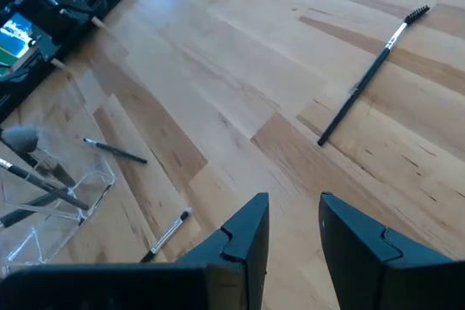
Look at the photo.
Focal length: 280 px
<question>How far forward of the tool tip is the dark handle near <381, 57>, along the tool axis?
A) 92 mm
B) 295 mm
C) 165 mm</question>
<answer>C)</answer>
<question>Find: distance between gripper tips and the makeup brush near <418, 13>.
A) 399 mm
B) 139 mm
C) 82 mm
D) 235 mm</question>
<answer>D)</answer>
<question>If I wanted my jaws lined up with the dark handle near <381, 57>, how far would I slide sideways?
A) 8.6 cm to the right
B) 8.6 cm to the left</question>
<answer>A)</answer>
